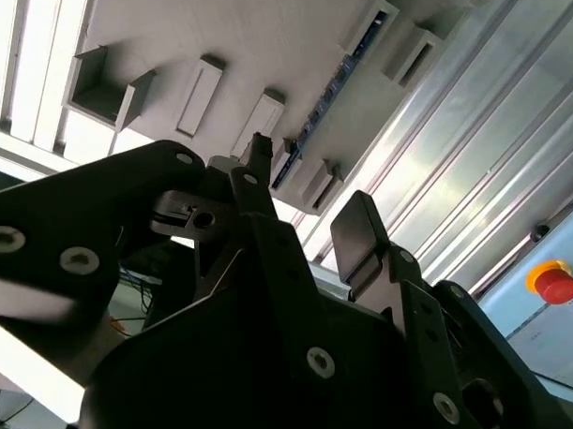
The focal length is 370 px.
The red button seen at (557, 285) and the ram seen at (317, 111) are 240 millimeters apart.
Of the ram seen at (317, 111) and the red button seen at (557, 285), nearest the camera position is the ram.
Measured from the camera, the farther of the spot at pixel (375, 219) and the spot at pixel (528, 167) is the spot at pixel (528, 167).
